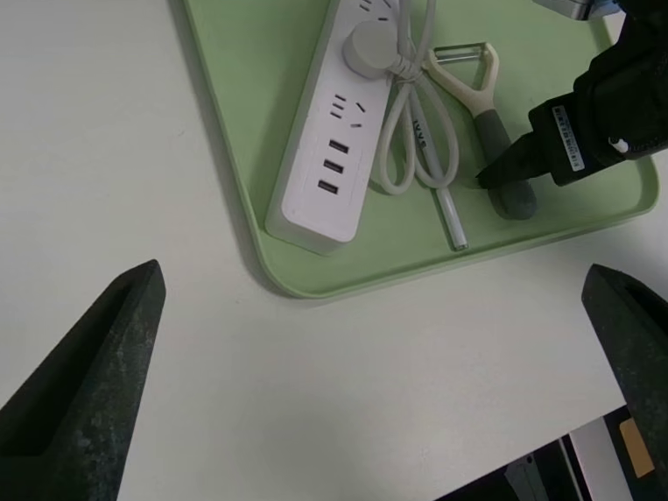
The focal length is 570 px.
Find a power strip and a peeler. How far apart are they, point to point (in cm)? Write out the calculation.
Power strip: at (339, 118), depth ≈ 34.3 cm
Peeler: at (514, 197), depth ≈ 40.9 cm
Offset across the image ≈ 13.3 cm
Depth offset = 40.9 - 34.3 = 6.6 cm
Total distance = √(offset across the image² + depth offset²) = √(13.3² + 6.6²) = 14.8 cm
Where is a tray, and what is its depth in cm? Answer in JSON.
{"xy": [253, 17], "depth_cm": 36.7}
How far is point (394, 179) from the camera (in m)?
0.390
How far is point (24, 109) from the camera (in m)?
0.301
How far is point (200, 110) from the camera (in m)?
0.342
